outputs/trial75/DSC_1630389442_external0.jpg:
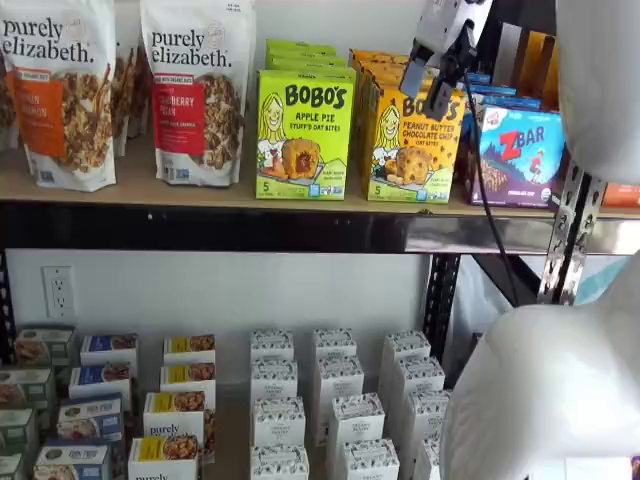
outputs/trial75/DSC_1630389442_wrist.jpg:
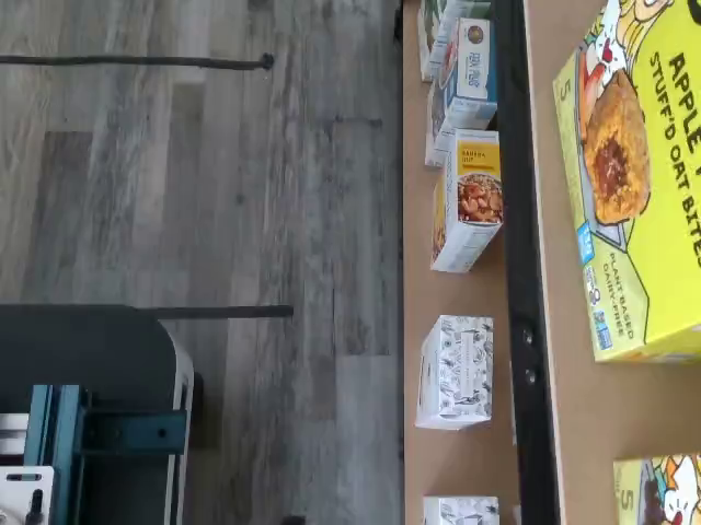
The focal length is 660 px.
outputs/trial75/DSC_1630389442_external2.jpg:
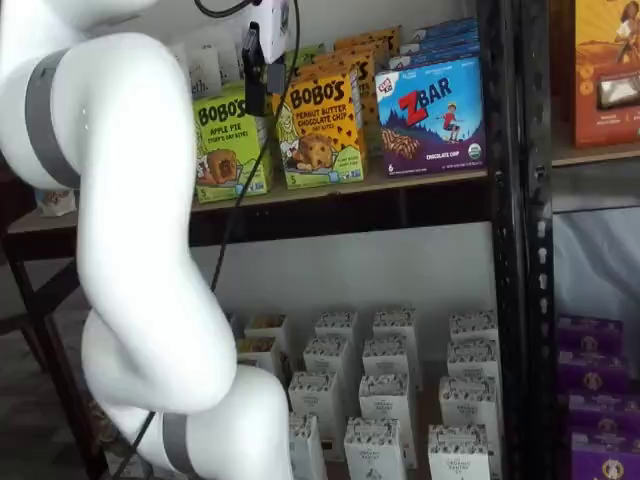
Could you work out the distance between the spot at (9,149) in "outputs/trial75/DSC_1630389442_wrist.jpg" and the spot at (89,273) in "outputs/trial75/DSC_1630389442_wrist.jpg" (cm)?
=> approx. 23.6 centimeters
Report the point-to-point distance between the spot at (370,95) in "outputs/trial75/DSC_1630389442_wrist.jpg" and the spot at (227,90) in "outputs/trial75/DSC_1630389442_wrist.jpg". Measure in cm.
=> approx. 21.8 centimeters
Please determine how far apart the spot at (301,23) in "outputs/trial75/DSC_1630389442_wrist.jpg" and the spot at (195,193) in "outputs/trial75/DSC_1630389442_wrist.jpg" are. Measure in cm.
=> approx. 32.2 centimeters
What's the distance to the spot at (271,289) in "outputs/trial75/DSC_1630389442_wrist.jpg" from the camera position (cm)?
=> approx. 91.8 centimeters
